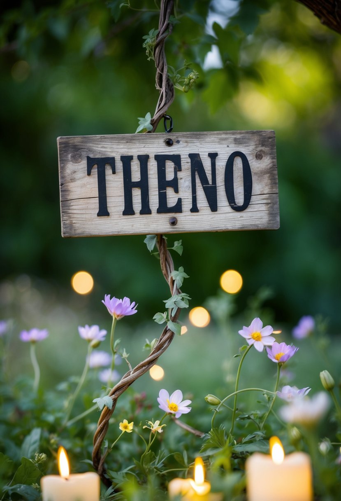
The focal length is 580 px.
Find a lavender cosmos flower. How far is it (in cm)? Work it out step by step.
Location: (306, 410)
Endpoints: (281, 417), (329, 402)
Apparent size = sqrt((329 - 281)^2 + (417 - 402)^2) = 50 px
Actual size ≈ 5.5 cm
Distance from the camera = focal length * actual size / apparent size = 580 * 5.5 / 50 = 63.8 cm
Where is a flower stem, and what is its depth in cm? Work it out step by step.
Location: (236, 387)
Endpoints: (229, 434), (249, 345)
Apparent size = sqrt((249 - 229)^2 + (434 - 345)^2) = 91 px
Actual size ≈ 13.1 cm
Distance from the camera = focal length * actual size / apparent size = 580 * 13.1 / 91 = 83.5 cm
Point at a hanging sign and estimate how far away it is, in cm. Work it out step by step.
Location: (168, 183)
Endpoints: (60, 186), (276, 180)
Apparent size = sqrt((276 - 60)^2 + (186 - 180)^2) = 216 px
Actual size ≈ 31.7 cm
Distance from the camera = focal length * actual size / apparent size = 580 * 31.7 / 216 = 85.1 cm
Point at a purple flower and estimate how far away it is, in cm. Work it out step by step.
Location: (257, 334)
Endpoints: (243, 326), (272, 342)
Apparent size = sqrt((272 - 243)^2 + (342 - 326)^2) = 33 px
Actual size ≈ 4.8 cm
Distance from the camera = focal length * actual size / apparent size = 580 * 4.8 / 33 = 84.4 cm
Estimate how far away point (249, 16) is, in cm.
104.9
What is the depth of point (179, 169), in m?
0.861
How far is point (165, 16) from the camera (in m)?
0.864
